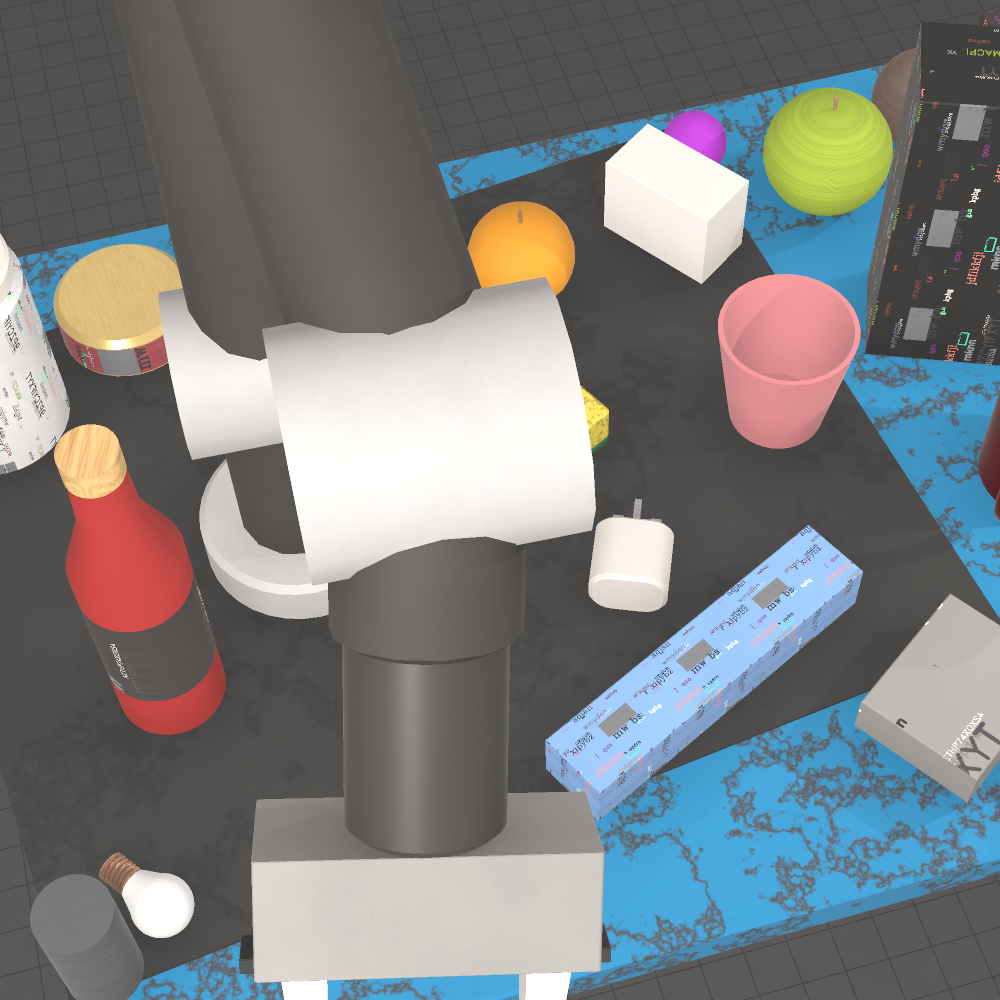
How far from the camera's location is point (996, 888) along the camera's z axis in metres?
1.762

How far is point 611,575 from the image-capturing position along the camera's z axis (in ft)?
3.449

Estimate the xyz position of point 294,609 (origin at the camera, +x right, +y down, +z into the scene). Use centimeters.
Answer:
(-11.6, 6.2, 106.9)

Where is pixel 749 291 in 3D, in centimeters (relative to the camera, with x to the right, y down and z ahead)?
(14.6, -12.2, 110.9)

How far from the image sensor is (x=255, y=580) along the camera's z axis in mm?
1058

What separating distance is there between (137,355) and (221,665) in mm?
224

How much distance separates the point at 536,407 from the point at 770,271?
652 millimetres

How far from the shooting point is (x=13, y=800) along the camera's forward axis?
102.5 cm

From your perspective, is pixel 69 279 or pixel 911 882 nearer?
pixel 911 882

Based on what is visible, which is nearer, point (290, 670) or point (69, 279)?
point (290, 670)

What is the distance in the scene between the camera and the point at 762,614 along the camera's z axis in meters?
1.035

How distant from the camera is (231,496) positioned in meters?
1.088

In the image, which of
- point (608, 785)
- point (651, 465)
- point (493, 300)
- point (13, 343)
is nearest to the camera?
point (493, 300)

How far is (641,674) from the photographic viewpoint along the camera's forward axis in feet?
3.334

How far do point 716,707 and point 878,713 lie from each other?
86 millimetres

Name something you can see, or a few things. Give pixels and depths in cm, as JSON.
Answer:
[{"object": "box", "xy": [675, 203], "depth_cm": 117.0}]

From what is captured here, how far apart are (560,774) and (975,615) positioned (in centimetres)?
24.5

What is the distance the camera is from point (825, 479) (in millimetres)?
1126
